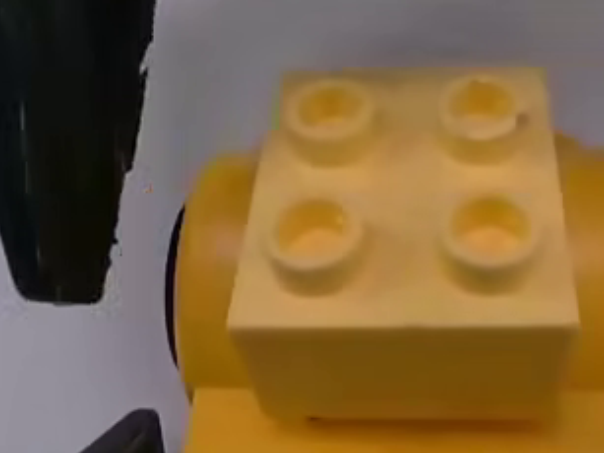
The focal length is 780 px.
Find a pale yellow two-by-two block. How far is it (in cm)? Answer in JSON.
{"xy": [402, 357], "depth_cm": 7.0}
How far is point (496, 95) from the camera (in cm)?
8.1
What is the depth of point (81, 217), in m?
0.080
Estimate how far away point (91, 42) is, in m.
0.086
